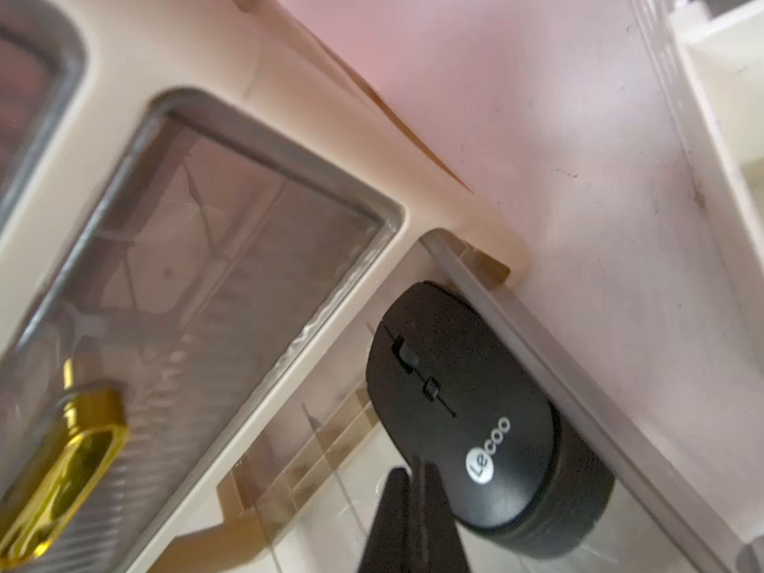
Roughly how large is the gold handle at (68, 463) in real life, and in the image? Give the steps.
Real span ≈ 5.2 cm
Endpoints: (1, 570), (115, 389)
Span in the image = √((115 - 1)² + (570 - 389)²) = 214 px
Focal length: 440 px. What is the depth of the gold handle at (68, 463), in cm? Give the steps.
Distance = focal length · real span / span in the image = 440 · 5.2 / 214 = 10.7 cm
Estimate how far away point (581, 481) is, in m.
0.14
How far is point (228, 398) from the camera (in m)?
0.13
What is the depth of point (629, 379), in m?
0.16
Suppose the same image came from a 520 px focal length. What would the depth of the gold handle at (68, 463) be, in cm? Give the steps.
Distance = focal length · real span / span in the image = 520 · 5.2 / 214 = 12.6 cm
